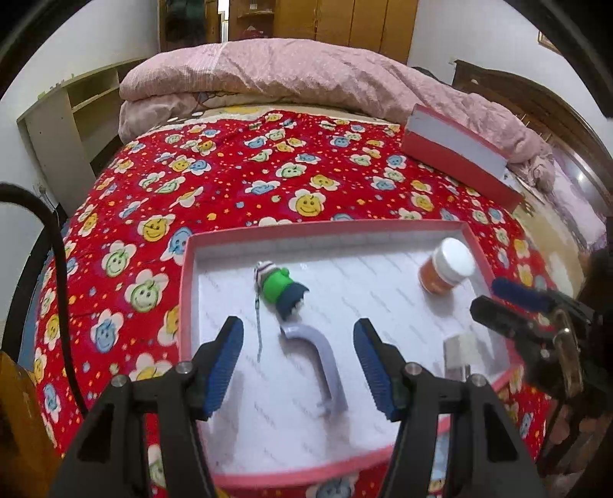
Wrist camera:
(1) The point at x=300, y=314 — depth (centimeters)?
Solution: Around 17.6 cm.
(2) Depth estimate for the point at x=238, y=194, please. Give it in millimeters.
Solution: The camera is 242 mm from the point at x=238, y=194.
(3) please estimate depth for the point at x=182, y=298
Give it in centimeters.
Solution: That's 14.0 cm.
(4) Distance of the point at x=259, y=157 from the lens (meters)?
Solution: Somewhere near 0.284 m.
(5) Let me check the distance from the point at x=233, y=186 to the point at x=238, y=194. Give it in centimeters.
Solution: ~1.4 cm
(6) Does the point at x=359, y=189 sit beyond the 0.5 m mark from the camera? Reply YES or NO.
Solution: NO
